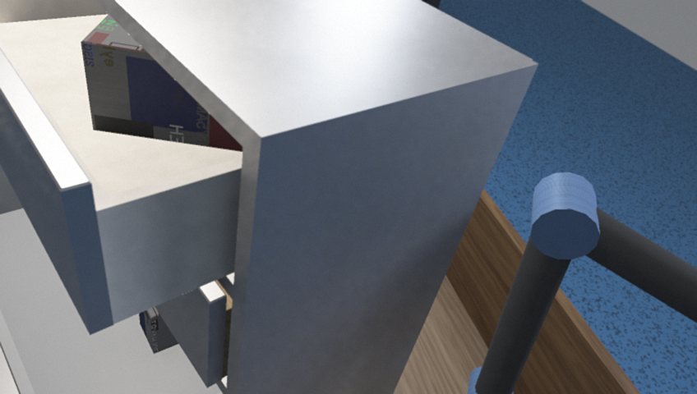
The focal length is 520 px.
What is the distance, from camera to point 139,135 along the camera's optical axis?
401 mm

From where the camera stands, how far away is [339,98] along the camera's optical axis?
27.5cm

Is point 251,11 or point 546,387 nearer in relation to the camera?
point 251,11

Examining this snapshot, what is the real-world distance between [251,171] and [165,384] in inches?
13.07

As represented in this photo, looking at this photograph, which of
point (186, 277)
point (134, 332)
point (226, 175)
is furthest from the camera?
point (134, 332)

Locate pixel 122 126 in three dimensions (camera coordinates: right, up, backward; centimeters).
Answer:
(-17.2, 5.3, -39.5)

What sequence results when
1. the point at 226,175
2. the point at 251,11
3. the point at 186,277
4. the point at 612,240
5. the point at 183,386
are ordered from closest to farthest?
the point at 226,175
the point at 186,277
the point at 251,11
the point at 612,240
the point at 183,386

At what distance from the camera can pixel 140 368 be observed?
19.64 inches

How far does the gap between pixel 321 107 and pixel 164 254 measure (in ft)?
0.37

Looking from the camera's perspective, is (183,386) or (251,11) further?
(183,386)

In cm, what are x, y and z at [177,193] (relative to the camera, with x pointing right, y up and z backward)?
(-8.3, 0.2, -25.1)

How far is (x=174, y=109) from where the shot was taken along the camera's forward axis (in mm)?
387

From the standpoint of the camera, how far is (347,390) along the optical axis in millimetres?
516

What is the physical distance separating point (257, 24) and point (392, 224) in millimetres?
161

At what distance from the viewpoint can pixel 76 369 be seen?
1.595 feet

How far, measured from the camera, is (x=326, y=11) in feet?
1.22

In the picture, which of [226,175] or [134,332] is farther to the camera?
[134,332]

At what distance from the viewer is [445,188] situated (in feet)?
1.28

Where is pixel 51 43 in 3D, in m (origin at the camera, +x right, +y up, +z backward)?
(-0.280, 0.145, -0.490)

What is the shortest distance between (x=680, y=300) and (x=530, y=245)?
0.429ft

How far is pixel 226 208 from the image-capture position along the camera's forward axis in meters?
0.28

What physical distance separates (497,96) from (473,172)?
0.07 m

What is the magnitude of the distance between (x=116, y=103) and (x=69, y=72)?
111 mm
